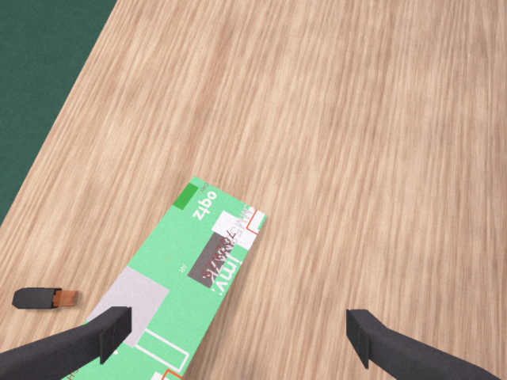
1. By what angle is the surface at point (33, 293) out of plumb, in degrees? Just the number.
88
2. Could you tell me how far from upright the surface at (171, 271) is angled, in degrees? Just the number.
76
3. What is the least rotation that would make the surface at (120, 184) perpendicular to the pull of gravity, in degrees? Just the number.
0
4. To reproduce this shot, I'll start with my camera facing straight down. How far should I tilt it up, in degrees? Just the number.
17
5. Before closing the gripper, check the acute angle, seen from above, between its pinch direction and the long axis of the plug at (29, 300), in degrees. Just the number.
0
